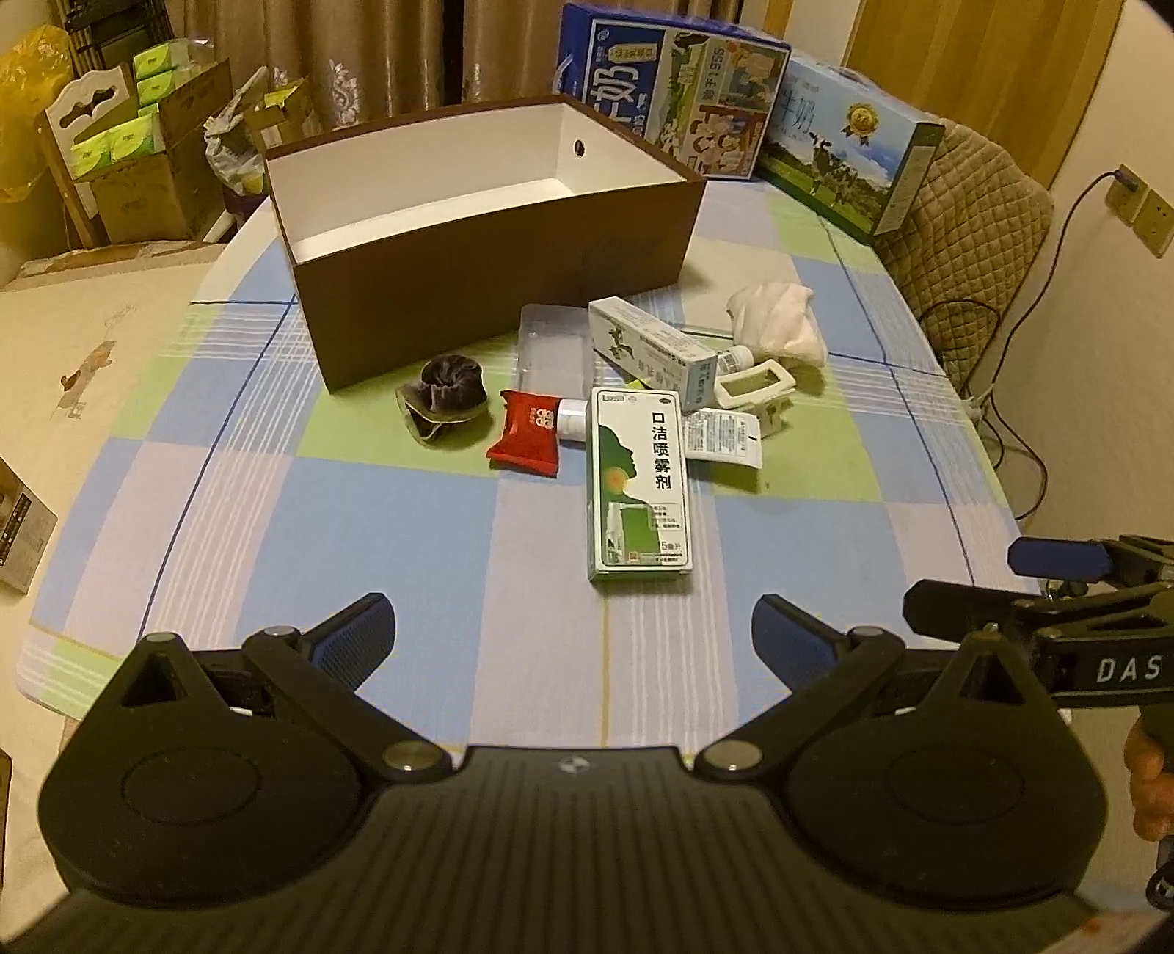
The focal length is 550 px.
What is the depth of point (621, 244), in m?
0.428
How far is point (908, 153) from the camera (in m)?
0.500
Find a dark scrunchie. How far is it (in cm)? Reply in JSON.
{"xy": [450, 385], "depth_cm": 38.3}
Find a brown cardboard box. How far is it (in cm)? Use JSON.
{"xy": [422, 230], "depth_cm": 32.2}
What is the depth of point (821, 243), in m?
0.633
